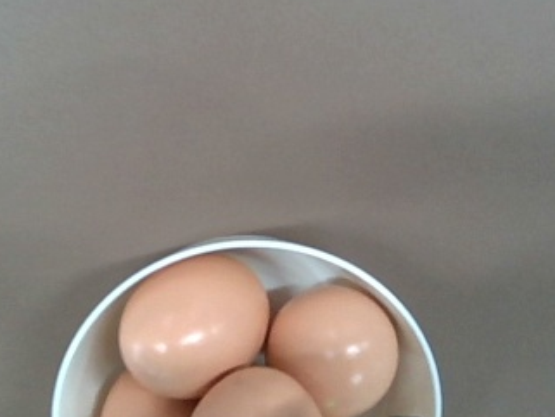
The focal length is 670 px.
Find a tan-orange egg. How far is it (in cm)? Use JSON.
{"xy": [331, 340], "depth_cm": 20.2}
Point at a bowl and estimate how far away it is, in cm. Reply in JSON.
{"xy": [289, 267], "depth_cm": 22.3}
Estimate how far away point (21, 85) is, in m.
0.223
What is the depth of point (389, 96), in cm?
22.9
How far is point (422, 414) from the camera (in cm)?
22.0
